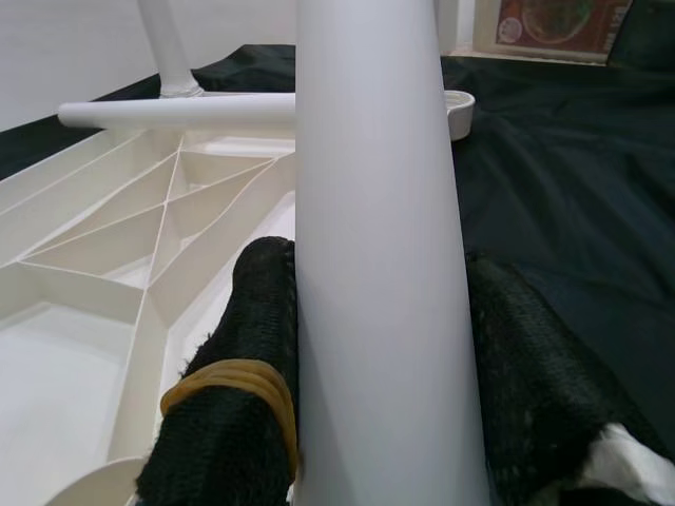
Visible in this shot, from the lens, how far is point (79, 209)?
14.03 inches

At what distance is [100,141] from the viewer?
41.7cm

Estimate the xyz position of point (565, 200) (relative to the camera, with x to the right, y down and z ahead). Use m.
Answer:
(0.175, -0.035, 0.326)

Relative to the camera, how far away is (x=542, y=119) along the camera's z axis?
47.0 centimetres

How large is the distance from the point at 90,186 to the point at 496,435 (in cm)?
39.3

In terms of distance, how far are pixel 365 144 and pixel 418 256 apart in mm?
23

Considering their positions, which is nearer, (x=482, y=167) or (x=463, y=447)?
(x=463, y=447)

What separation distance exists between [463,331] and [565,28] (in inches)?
28.19

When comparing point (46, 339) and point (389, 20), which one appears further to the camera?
point (46, 339)

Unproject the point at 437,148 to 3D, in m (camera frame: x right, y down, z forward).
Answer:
(0.019, -0.019, 0.082)

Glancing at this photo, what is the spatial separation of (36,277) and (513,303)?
288 millimetres

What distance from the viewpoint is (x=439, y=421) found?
0.07 m

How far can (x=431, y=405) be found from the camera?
0.07 meters

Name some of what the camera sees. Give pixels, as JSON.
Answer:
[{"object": "yellow rubber band", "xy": [236, 385]}]

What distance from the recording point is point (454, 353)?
0.07m

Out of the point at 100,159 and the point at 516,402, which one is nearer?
the point at 516,402

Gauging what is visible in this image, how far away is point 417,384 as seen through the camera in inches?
2.66

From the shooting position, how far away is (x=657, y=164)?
1.186 ft
